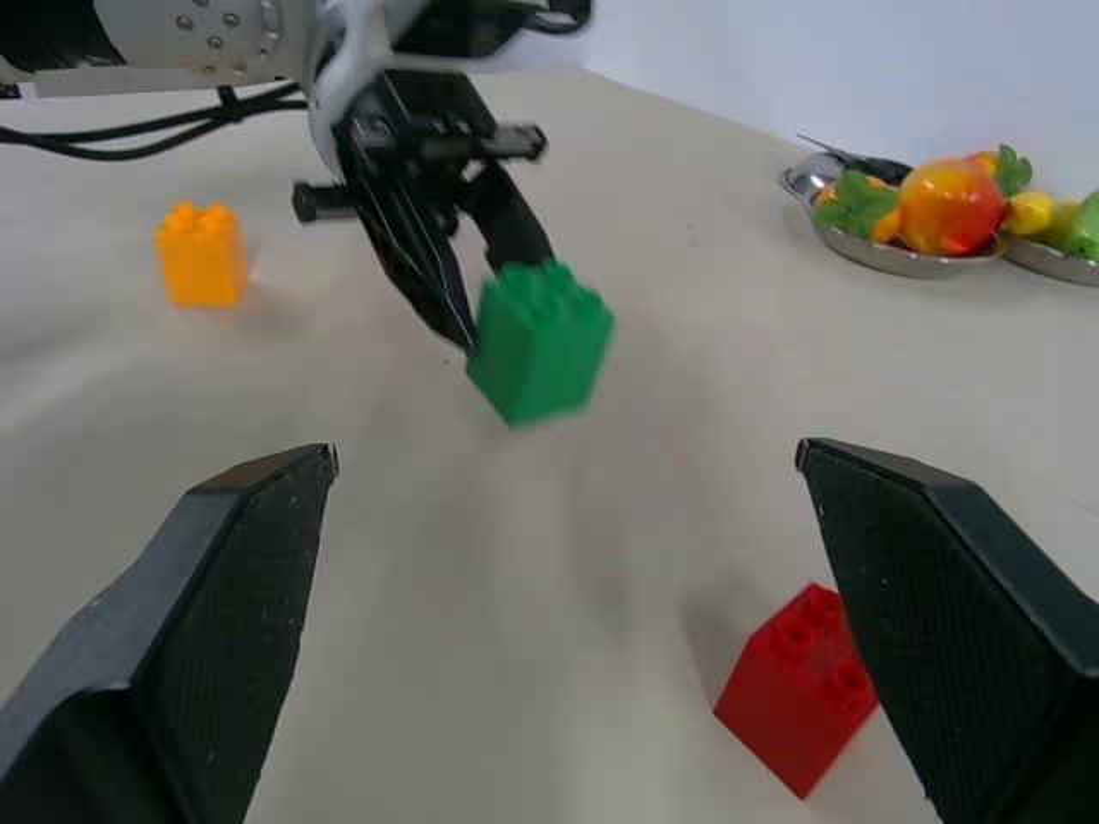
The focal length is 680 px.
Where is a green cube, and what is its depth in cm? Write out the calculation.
Position in the image: (543, 327)
Opposite edges: (525, 422), (556, 264)
Apparent size = sqrt((556 - 525)**2 + (422 - 264)**2) = 161 px
Actual size ~ 5.2 cm
Depth = focal length * actual size / apparent size = 680 * 5.2 / 161 = 22.0 cm
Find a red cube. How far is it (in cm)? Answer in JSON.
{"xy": [795, 699], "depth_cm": 16.3}
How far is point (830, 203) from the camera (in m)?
0.48
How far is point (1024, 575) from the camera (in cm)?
6.3
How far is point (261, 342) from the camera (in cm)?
32.2
